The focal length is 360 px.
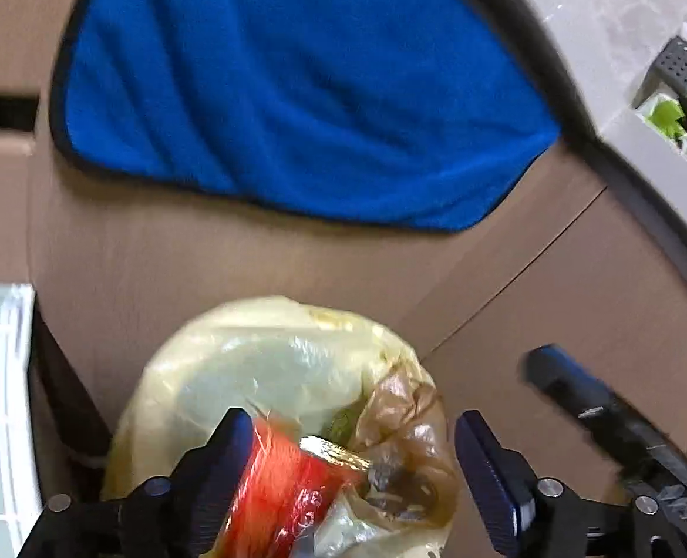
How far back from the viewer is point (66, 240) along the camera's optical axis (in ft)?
0.540

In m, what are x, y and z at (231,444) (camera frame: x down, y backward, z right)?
(0.045, -0.089, -0.032)

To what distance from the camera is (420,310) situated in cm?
44.2

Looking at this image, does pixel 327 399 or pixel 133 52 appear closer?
pixel 133 52

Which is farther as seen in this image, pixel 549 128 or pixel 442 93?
pixel 549 128

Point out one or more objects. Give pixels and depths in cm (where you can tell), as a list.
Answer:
- yellowish trash bag (263, 355): 21.7 cm
- blurred red snack wrapper (280, 496)

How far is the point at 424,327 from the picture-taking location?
0.442m

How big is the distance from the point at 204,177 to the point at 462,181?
193mm

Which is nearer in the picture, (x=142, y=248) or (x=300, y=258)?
(x=142, y=248)

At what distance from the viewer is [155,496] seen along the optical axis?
0.205 ft

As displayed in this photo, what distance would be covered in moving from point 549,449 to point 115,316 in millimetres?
425

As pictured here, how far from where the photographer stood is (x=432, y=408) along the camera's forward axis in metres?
0.254

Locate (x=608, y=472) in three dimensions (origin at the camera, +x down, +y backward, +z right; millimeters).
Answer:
(188, -252, 271)

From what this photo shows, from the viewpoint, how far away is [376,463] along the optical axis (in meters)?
0.222

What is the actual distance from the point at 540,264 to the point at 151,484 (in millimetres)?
378

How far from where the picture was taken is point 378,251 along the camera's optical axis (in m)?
0.321

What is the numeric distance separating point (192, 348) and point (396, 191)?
0.572 feet

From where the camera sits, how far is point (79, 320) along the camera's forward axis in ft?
0.692
